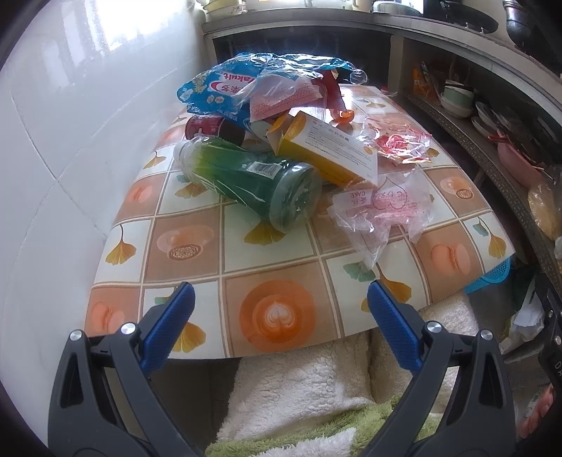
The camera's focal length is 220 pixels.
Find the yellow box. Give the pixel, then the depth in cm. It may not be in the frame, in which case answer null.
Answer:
<330, 151>, 20.2 centimeters
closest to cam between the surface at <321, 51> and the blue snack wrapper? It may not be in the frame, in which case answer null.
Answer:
blue snack wrapper
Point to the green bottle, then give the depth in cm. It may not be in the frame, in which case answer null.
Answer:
<253, 179>, 17.9 centimeters
